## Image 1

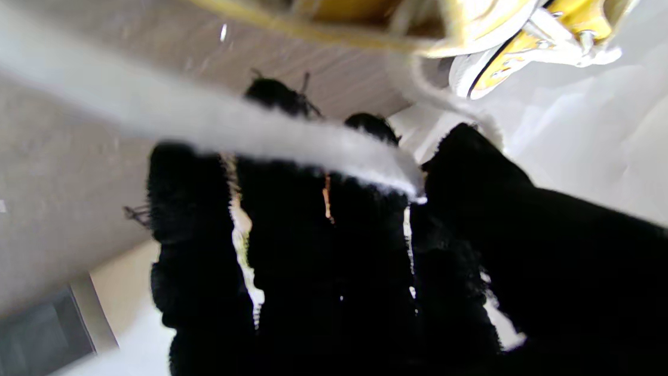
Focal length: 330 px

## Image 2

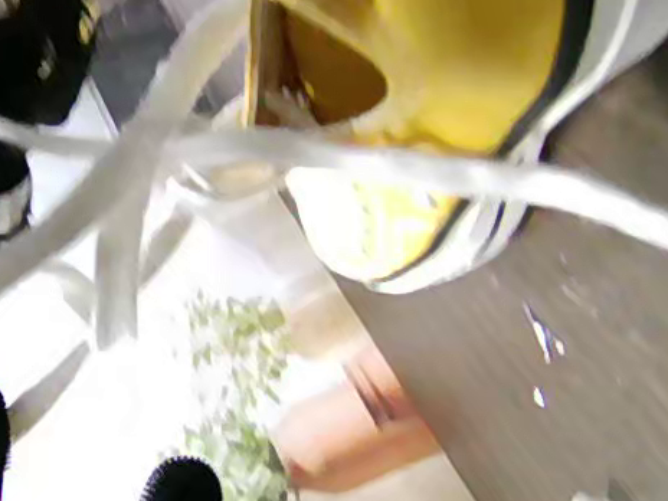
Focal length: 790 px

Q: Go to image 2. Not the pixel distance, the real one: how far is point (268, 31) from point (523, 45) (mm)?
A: Approx. 65 millimeters.
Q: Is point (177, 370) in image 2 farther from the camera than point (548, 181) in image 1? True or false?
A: True.
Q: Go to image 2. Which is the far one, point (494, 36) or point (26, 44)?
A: Point (26, 44).
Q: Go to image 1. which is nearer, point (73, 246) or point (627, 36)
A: Point (73, 246).
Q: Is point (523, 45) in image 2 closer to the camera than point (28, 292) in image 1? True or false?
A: True.
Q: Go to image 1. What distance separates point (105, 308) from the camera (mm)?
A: Approx. 475 millimeters.
